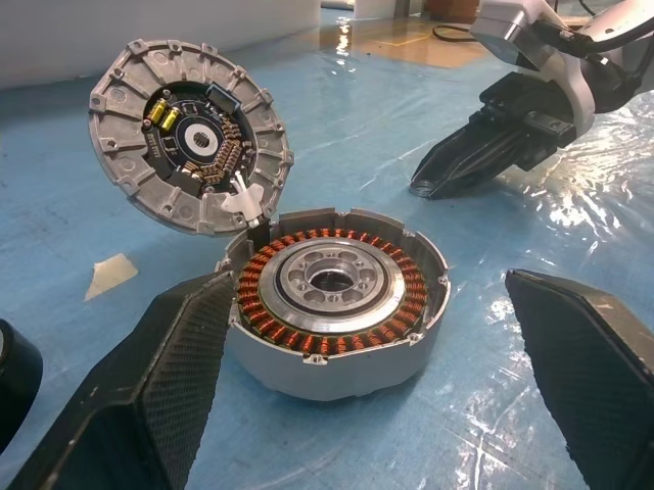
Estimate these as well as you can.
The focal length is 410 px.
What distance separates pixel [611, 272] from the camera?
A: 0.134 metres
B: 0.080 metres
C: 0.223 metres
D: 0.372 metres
C
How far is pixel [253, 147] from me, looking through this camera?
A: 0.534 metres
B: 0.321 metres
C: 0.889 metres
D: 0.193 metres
D
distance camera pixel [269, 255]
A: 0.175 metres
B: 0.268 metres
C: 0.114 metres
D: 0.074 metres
A
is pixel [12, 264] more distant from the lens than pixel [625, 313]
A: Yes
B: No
A
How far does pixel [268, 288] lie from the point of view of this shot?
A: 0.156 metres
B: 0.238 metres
A
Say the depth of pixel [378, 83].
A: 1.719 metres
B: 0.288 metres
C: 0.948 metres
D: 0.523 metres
D
